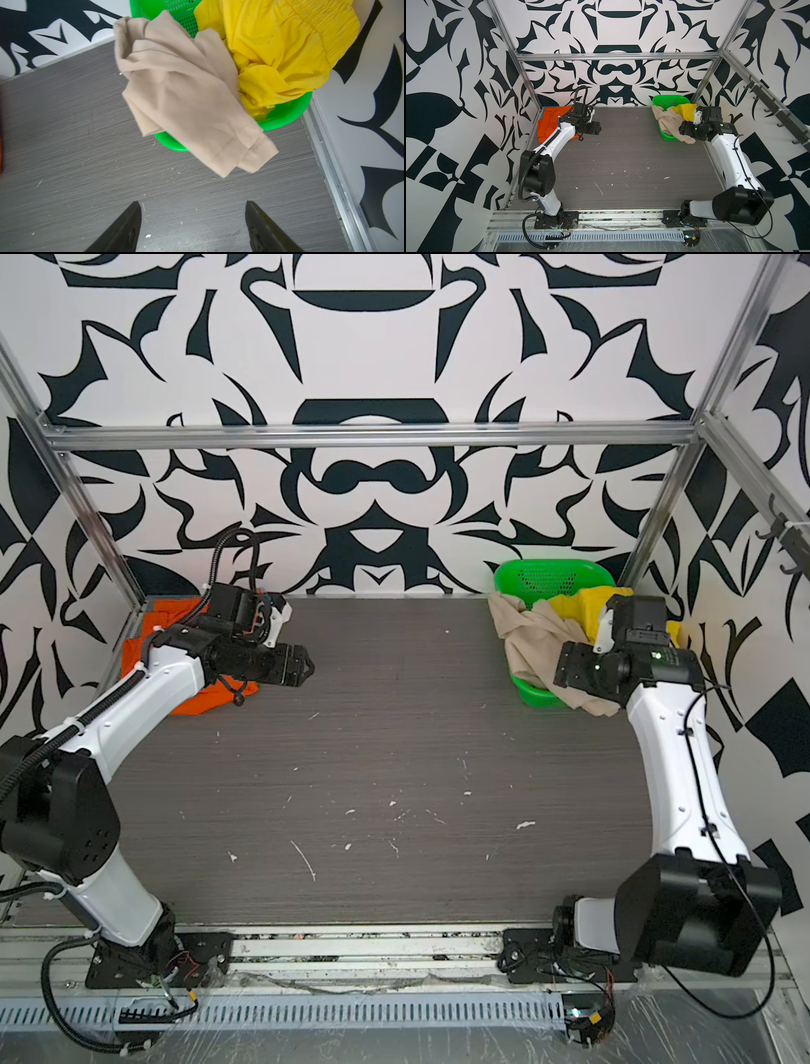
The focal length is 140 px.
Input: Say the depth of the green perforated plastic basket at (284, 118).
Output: Depth: 21.1cm.
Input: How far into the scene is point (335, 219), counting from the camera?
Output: It's about 25.8cm away.
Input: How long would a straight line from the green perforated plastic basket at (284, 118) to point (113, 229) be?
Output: Just about 23.4cm.
